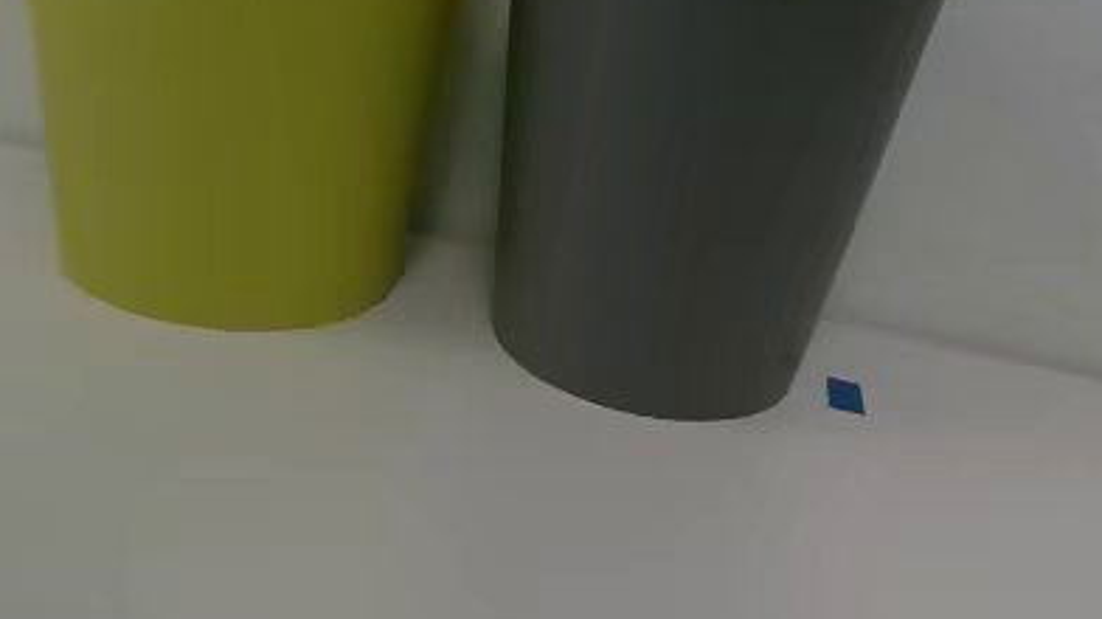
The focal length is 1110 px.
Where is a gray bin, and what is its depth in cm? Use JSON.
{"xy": [690, 125], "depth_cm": 43.8}
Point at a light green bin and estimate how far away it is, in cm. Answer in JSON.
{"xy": [240, 49], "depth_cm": 42.8}
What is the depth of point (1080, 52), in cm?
59.5
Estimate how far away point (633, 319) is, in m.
0.485
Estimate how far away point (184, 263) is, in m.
0.473
